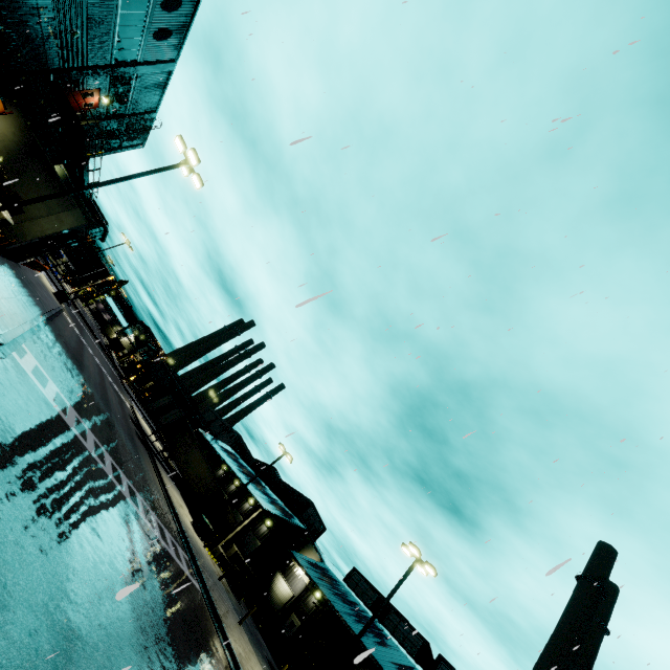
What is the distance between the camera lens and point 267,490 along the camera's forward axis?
4144 centimetres

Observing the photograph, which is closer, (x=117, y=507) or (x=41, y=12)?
(x=117, y=507)

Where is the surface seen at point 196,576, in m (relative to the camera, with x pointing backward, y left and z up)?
(-18.34, 7.60, -13.21)

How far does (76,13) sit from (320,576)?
4416 cm

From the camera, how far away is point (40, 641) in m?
5.10

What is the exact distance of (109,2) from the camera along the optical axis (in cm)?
1636

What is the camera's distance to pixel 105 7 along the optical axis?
54.4 ft

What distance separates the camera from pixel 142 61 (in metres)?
21.9

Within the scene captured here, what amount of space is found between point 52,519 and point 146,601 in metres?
4.31

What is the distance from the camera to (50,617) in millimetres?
5645

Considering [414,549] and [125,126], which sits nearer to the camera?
[414,549]

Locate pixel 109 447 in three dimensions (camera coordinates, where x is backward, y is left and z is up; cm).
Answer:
(-1795, 1209, -603)

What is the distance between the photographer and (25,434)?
9086mm

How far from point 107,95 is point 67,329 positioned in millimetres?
21161

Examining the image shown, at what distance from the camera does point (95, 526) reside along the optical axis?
9781 millimetres

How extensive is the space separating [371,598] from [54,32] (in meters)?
51.0

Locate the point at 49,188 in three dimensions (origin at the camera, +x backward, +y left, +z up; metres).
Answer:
(-20.02, 17.04, 8.73)

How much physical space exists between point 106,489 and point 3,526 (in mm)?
7976

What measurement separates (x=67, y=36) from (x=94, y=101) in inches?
309

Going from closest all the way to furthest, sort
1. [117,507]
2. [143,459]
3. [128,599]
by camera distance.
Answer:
[128,599] → [117,507] → [143,459]

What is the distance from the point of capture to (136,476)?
20.1 m

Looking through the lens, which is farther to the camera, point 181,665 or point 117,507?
point 117,507

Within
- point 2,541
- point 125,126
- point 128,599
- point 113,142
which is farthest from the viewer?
point 113,142
